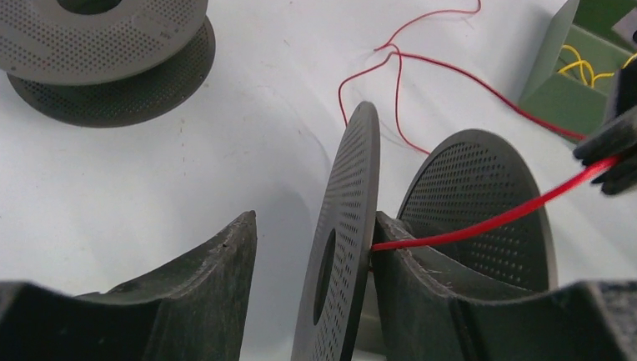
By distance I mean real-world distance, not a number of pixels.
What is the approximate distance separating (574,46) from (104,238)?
23.11 inches

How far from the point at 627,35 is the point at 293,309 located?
260 millimetres

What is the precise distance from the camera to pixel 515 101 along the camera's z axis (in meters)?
0.417

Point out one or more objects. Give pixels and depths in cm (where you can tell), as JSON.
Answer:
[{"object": "upright spool", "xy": [346, 226]}, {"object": "yellow cable", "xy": [583, 63]}, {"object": "green bin", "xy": [561, 92], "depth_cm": 36.2}, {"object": "red cable", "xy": [494, 220]}]

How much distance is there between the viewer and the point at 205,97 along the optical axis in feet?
1.173

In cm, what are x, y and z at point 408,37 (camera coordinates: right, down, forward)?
(10.9, -17.3, 43.3)

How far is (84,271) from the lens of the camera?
0.277 meters

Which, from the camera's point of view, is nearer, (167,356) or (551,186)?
(167,356)

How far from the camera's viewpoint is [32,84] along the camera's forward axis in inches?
13.00

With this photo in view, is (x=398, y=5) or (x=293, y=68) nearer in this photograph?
(x=293, y=68)

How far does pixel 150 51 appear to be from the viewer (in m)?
0.291

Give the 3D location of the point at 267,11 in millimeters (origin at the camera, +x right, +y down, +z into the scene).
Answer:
(-60, -199, 418)

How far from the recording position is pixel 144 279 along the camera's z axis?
0.080 m

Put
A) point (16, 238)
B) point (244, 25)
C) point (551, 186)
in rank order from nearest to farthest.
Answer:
point (16, 238)
point (551, 186)
point (244, 25)

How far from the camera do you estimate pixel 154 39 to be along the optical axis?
296 millimetres

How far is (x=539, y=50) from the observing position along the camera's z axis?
0.455 metres

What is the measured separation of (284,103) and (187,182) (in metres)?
0.125

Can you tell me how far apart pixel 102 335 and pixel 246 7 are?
1.428 feet
